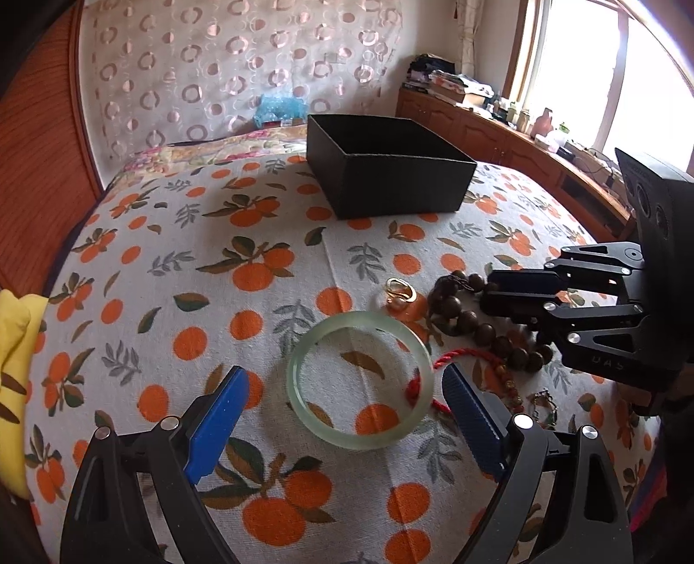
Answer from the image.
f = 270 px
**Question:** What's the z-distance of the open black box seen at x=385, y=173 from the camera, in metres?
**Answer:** Approx. 0.182 m

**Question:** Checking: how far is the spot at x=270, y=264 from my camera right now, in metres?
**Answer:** Approx. 0.169 m

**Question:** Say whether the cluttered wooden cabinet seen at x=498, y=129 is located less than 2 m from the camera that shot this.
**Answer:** Yep

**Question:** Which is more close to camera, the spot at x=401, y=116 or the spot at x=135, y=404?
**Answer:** The spot at x=135, y=404

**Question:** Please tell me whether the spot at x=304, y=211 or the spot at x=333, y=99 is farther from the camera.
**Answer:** The spot at x=333, y=99

